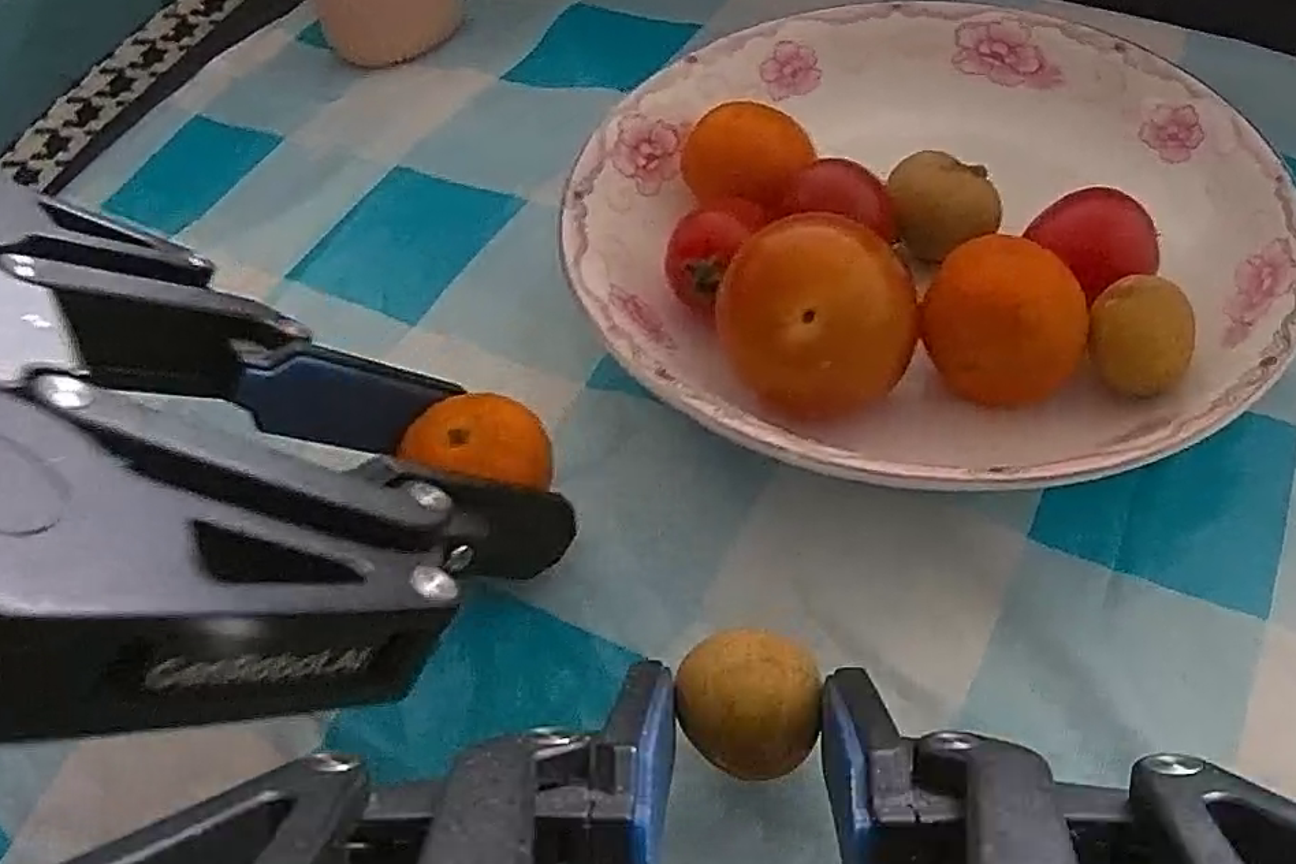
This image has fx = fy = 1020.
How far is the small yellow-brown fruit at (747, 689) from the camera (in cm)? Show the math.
True span ≈ 2.1 cm
Edge pixels: (741, 780), (752, 629)
Span in the image = √((752 − 741)² + (780 − 629)²) = 151 px
Distance = focal length × true span / span in the image = 1020 × 2.1 / 151 = 14.2 cm
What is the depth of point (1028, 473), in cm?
17.1
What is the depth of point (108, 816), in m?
0.175
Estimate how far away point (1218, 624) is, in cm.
18.4
